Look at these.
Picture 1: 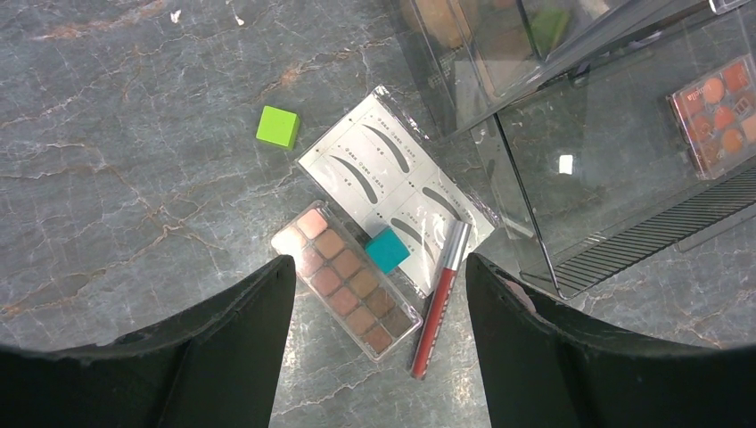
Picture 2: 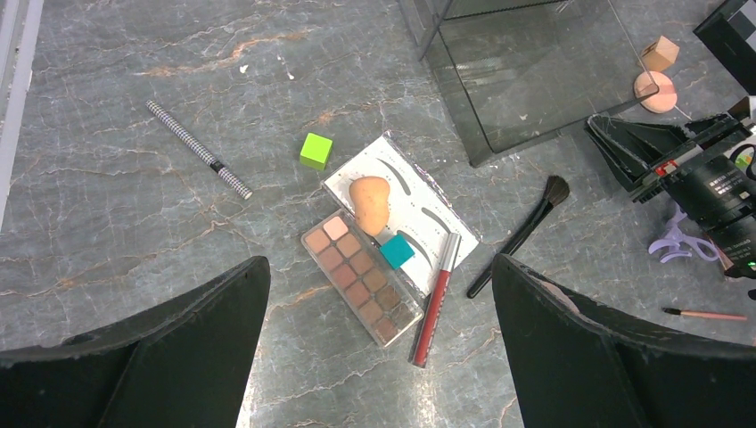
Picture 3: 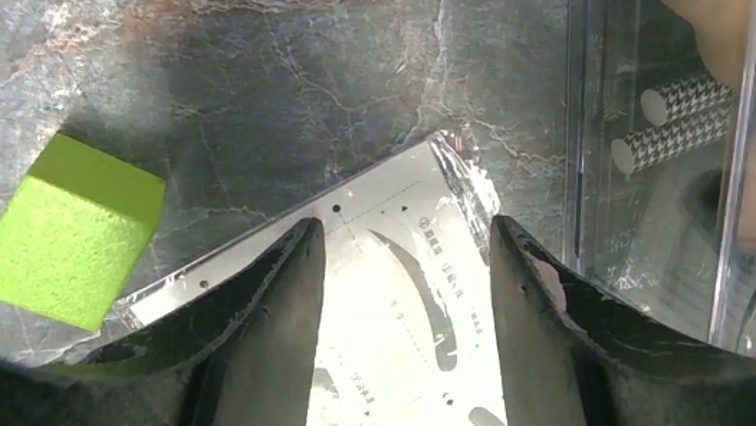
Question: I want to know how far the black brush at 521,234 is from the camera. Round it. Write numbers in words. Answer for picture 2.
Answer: Forty-one centimetres

